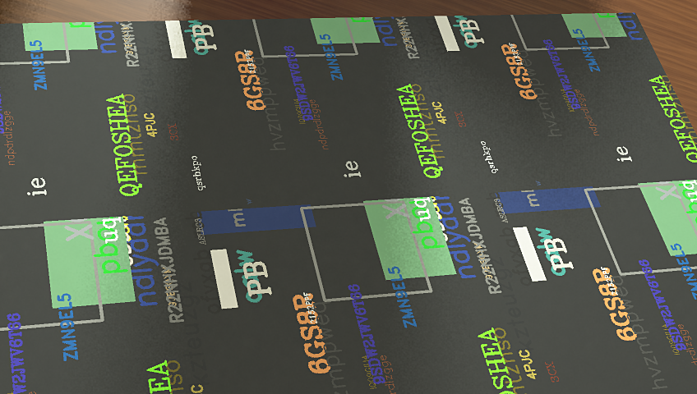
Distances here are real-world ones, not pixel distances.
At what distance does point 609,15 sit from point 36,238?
0.732ft

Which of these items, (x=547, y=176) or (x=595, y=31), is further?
(x=595, y=31)

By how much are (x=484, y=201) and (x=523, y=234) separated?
16 millimetres

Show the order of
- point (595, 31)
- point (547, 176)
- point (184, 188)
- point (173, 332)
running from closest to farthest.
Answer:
point (173, 332) < point (184, 188) < point (547, 176) < point (595, 31)

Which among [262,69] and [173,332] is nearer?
[173,332]

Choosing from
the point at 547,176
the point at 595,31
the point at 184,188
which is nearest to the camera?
the point at 184,188

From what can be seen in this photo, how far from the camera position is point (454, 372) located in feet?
1.105

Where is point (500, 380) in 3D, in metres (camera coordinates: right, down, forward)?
(0.042, 0.051, 0.338)

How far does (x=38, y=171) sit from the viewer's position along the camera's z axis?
0.349 m

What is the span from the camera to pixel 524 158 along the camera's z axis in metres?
0.391

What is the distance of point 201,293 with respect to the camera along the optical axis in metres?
0.336

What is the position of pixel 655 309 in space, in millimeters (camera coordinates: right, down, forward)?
(91, 34, 365)

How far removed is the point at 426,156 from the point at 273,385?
97mm

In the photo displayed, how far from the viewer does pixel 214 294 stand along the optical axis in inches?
13.24

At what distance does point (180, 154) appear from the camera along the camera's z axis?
0.363m

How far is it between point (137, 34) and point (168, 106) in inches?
1.22

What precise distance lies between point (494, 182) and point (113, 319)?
128 millimetres

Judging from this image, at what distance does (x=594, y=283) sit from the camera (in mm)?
366

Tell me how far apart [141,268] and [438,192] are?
0.095m

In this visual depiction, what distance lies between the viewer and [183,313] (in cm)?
33.1

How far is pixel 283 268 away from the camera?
34.6cm

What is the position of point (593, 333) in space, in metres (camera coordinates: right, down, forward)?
(0.071, 0.040, 0.355)
